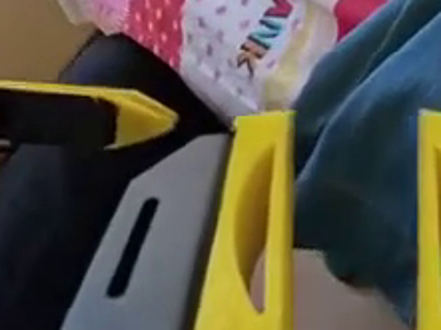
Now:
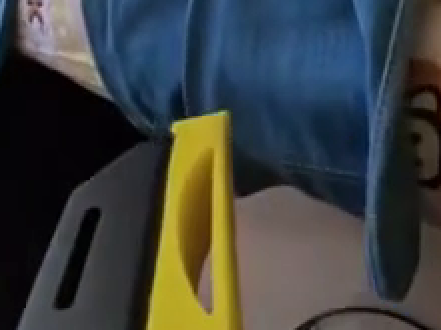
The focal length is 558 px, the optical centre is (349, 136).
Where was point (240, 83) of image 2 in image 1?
out of view
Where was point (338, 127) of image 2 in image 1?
out of view
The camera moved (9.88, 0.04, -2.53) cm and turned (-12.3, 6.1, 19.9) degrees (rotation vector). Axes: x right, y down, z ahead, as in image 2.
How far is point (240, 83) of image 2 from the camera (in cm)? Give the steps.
Same point in image 1: out of view, so can't triangulate
Depth by eye ≈ 25.6 cm
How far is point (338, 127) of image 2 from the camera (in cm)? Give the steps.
Same point in image 1: out of view, so can't triangulate
Depth by eye ≈ 23.7 cm
